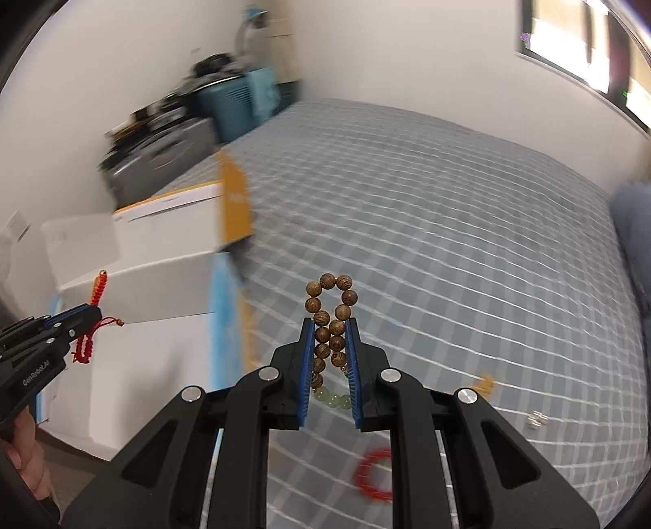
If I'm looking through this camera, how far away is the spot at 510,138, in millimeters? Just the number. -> 714
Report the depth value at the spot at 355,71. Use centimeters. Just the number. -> 84.8
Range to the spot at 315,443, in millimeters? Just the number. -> 221
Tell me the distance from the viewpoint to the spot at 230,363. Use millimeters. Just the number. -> 200
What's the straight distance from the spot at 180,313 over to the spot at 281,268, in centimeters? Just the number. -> 17.6
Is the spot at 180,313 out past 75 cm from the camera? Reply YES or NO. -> NO
